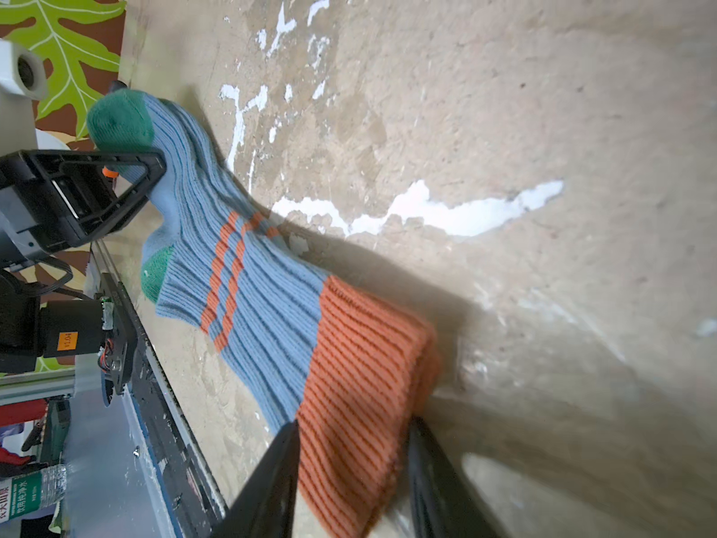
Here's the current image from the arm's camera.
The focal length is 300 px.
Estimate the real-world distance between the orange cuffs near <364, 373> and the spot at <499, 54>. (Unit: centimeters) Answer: 9.6cm.
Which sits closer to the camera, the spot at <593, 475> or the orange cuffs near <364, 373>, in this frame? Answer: The spot at <593, 475>.
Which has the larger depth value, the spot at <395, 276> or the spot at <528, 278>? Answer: The spot at <395, 276>.
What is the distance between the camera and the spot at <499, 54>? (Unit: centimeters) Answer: 8.7cm.
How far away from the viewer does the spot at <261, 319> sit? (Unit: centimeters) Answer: 14.2cm.
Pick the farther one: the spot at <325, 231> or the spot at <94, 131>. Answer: The spot at <94, 131>.
